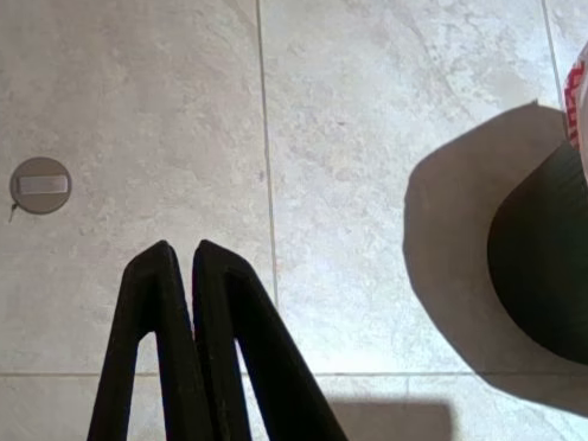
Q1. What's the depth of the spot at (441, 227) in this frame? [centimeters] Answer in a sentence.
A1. Measured from the camera, the spot at (441, 227) is 78.6 centimeters away.

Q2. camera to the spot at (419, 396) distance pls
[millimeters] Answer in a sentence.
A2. From the viewpoint of this photo, the spot at (419, 396) is 721 millimeters away.

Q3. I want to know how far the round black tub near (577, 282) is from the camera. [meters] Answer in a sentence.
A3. Relative to the camera, the round black tub near (577, 282) sits at a depth of 0.670 meters.

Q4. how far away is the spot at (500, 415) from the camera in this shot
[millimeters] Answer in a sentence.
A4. Seen from the camera, the spot at (500, 415) lies at a depth of 735 millimeters.

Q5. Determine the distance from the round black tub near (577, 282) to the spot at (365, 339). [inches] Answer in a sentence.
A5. Going straight from the round black tub near (577, 282) to the spot at (365, 339) covers 6.9 inches.

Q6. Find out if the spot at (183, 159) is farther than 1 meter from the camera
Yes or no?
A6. No.

